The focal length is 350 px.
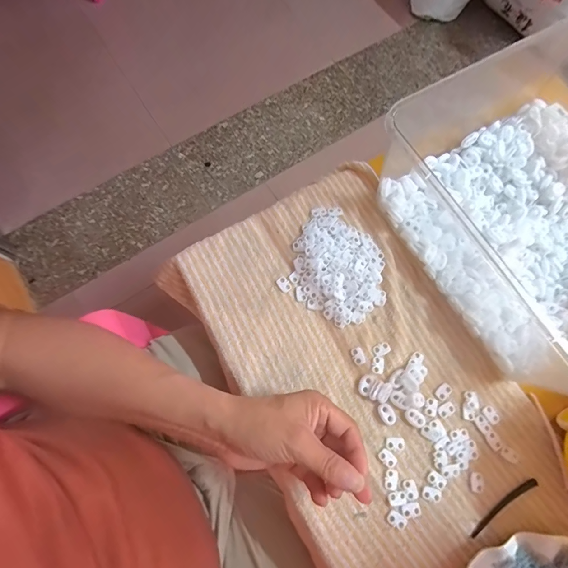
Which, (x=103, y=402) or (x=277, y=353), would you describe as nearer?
(x=103, y=402)

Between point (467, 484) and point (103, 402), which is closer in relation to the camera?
point (103, 402)

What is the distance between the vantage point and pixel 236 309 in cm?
39.5

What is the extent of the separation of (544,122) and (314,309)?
369 mm

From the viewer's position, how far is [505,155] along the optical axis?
42.5 cm

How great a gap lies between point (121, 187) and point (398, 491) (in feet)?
3.191

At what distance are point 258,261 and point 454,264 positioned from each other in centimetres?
22.4

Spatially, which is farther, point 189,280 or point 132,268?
point 132,268

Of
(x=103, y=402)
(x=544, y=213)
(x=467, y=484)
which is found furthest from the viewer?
(x=544, y=213)

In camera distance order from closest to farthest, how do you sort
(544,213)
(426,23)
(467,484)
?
(467,484) < (544,213) < (426,23)

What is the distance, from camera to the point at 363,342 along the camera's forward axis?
38.6cm

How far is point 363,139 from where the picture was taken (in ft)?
3.304

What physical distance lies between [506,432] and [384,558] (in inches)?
7.01

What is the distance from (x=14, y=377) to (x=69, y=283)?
26.88 inches

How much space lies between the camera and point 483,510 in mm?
345

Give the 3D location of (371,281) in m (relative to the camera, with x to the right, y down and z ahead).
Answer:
(0.101, -0.003, 0.400)

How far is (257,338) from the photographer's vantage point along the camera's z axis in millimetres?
386

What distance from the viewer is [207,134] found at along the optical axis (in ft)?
3.454

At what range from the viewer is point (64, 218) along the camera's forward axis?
93.7cm

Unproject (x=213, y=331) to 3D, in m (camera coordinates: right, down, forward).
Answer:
(-0.078, 0.053, 0.386)

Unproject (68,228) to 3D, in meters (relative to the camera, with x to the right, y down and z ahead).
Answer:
(-0.588, -0.152, 0.946)

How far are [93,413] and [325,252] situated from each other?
0.933 feet

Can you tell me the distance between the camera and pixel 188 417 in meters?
0.297
